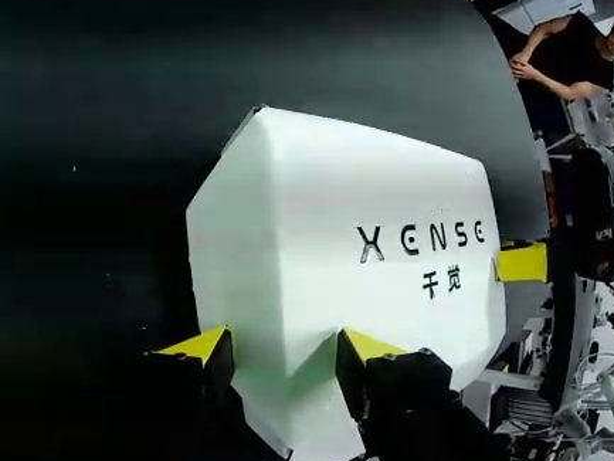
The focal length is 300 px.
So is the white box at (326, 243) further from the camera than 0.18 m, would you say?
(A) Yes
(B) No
B

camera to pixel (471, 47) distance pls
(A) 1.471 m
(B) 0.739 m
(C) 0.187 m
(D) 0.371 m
D

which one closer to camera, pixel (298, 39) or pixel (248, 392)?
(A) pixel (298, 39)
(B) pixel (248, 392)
B

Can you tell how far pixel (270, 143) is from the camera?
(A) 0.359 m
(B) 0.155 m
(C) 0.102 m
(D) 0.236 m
C

